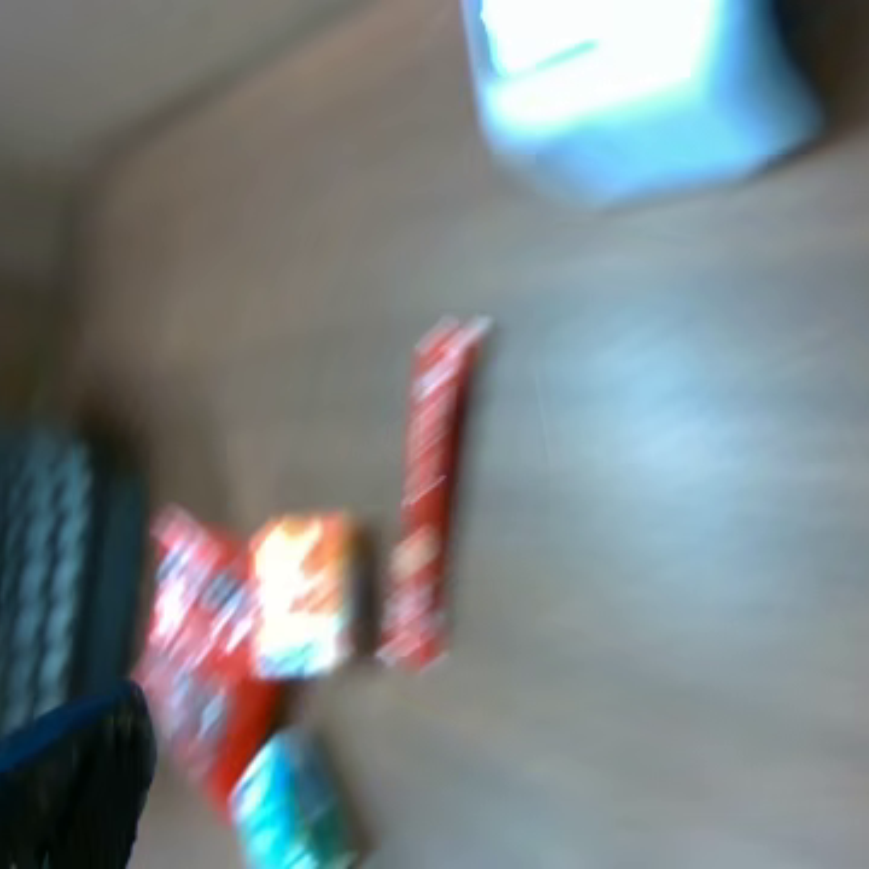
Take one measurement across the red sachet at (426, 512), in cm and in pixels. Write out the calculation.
Real size ≈ 16.8 cm
Opposite edges: (405, 668), (454, 321)
Apparent size = √((454 − 405)² + (668 − 321)²) = 350 px
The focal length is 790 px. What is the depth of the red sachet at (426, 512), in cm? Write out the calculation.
Distance from the camera = focal length × real size ÷ apparent size = 790 × 16.8 ÷ 350 = 37.9 cm
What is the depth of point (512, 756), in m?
0.33
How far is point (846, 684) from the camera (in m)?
0.23
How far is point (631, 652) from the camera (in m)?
0.29
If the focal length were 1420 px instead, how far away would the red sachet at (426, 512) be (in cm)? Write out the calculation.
Distance from the camera = focal length × real size ÷ apparent size = 1420 × 16.8 ÷ 350 = 68.2 cm
